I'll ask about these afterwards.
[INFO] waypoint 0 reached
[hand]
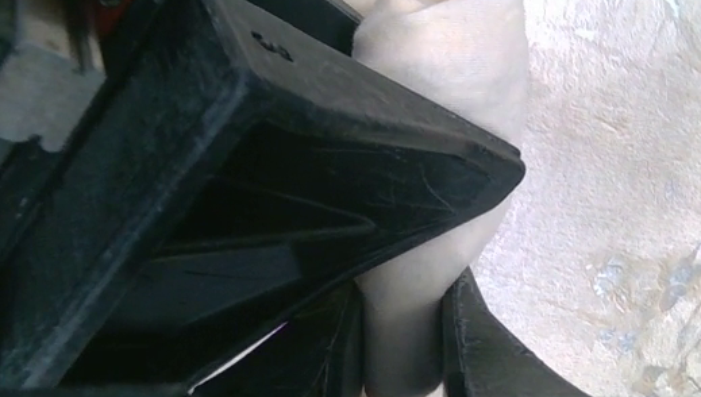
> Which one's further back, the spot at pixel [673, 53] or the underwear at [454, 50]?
spot at pixel [673, 53]
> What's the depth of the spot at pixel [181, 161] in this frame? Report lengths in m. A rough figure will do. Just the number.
0.06
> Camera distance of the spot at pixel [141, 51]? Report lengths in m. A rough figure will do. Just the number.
0.07
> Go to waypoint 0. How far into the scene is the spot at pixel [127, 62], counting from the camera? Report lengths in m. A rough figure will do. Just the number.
0.07
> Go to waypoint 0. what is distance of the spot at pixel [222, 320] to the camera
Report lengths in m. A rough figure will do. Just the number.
0.10
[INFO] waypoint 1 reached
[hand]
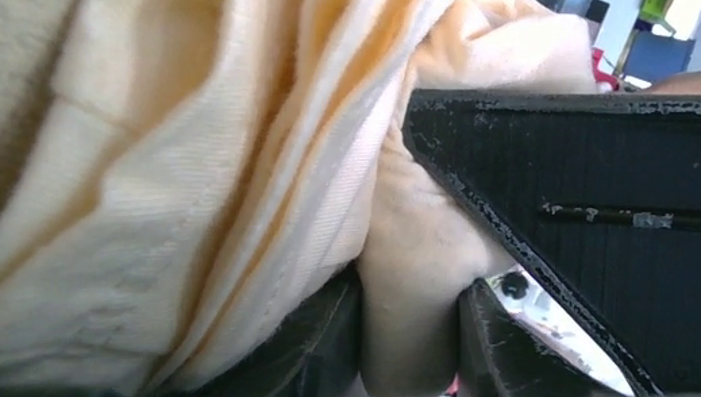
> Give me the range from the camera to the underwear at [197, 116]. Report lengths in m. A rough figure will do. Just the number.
0.07
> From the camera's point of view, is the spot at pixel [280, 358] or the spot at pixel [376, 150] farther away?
spot at pixel [376, 150]
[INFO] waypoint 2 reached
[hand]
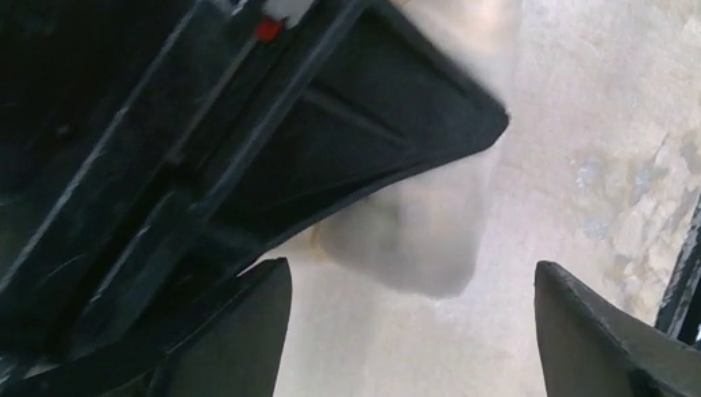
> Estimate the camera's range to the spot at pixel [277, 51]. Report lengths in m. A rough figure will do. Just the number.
0.11
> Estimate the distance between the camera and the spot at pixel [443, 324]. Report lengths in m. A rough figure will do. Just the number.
0.22
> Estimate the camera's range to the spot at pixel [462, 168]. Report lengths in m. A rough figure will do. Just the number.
0.19
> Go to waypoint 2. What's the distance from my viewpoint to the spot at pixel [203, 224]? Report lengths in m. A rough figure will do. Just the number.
0.12
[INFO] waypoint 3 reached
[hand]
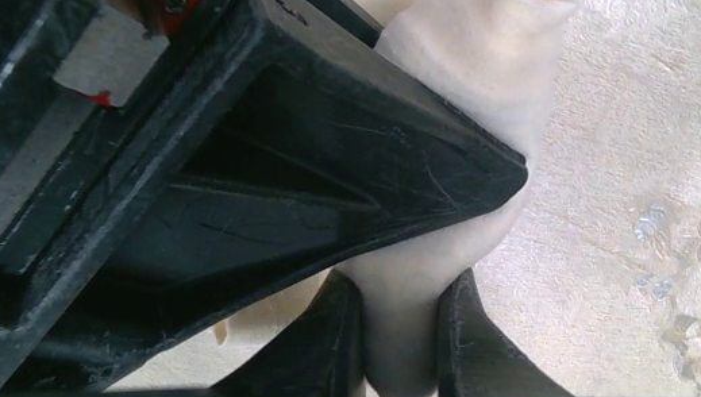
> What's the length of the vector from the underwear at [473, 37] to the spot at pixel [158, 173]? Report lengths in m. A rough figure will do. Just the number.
0.06
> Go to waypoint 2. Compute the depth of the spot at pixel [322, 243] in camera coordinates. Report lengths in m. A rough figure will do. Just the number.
0.20
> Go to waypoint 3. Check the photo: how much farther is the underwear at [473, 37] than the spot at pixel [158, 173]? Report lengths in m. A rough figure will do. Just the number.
0.03
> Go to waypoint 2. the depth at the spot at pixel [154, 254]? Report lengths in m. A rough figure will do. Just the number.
0.11
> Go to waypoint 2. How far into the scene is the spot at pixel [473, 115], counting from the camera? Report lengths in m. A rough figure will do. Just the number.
0.16
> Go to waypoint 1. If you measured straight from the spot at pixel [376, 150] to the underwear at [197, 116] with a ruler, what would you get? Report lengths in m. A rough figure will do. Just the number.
0.05
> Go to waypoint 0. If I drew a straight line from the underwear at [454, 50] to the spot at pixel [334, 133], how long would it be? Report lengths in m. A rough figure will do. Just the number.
0.05
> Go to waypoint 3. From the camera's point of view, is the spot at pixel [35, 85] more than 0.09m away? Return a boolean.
false
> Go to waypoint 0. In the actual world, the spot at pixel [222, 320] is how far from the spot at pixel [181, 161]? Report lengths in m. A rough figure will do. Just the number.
0.05
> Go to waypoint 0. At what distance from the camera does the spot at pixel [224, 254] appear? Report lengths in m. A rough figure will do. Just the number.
0.08
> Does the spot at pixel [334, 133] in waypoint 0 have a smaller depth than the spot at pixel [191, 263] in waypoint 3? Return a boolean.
true
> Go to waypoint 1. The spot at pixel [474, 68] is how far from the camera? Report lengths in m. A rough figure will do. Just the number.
0.11
